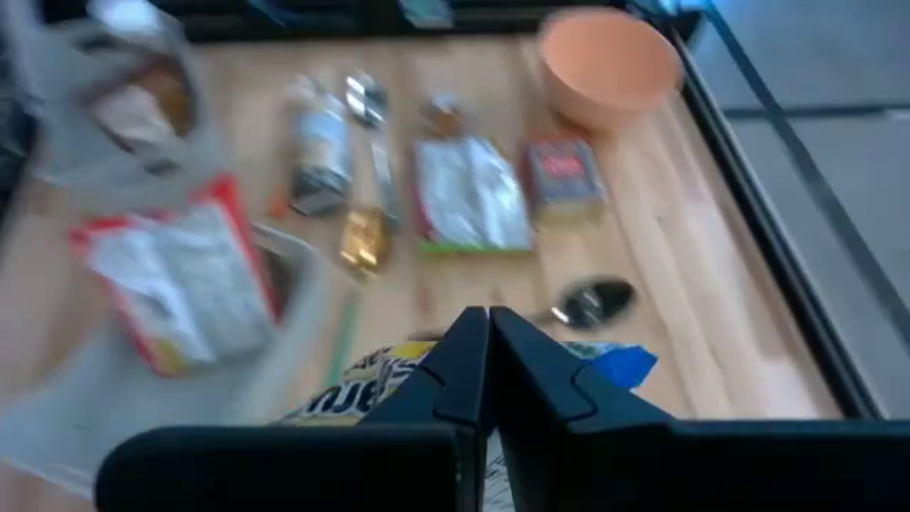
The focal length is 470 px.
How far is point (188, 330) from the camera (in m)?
0.34
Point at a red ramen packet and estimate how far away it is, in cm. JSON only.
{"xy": [175, 262], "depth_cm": 32.3}
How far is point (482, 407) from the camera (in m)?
0.07
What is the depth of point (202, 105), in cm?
40.7
